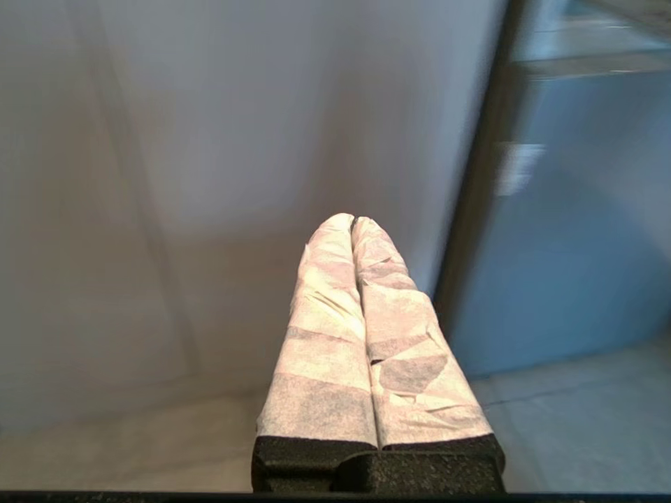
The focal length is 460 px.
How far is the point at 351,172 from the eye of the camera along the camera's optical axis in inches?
29.97

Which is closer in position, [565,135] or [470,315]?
[565,135]

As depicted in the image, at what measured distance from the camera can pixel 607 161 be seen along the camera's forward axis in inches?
30.17

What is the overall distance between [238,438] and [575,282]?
80.6 centimetres

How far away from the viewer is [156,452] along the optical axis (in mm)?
999

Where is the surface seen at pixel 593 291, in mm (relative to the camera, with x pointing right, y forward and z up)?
(553, 1024, -86)

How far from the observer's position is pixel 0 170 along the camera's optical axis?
0.609m

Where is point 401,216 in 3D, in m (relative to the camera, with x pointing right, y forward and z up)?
(0.118, 0.855, 0.065)

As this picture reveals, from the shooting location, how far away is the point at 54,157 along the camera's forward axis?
2.022 feet

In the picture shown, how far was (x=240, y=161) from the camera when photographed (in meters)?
0.697

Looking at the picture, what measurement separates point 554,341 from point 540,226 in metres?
0.432

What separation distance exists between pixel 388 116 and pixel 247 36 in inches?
9.47

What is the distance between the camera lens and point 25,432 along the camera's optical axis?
1009 millimetres

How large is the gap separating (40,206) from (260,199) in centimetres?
32.8

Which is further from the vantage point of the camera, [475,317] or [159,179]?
[475,317]

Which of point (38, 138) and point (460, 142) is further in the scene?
point (460, 142)

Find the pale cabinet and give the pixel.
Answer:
[142, 175]

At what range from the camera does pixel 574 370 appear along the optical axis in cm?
121.4
